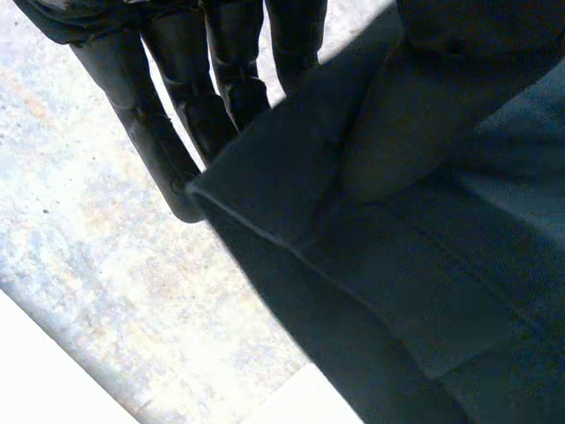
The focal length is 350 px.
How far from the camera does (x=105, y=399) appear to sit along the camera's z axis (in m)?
0.53

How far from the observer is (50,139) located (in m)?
0.51

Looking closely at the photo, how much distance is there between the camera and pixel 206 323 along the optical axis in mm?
566

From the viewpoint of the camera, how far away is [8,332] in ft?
1.67

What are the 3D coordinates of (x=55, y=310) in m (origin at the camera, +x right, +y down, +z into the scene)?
(-0.354, 0.148, 0.533)

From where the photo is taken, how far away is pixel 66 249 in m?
0.53

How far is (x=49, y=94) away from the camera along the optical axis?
1.656ft

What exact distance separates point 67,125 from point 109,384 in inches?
16.14

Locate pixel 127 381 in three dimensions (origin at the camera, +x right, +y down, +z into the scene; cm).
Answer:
(-25.2, 26.9, 55.6)

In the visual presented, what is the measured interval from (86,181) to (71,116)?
0.323ft

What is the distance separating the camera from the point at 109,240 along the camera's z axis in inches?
21.06

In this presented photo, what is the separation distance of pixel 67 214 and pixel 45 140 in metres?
0.11

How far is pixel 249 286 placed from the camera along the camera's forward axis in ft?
1.87

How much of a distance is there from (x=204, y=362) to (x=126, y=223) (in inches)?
10.22

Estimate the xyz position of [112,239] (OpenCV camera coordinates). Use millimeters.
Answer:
(-265, 39, 535)

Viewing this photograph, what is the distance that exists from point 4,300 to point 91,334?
0.13 meters

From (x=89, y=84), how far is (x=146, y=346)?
414mm

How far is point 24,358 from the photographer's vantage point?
50.4 cm
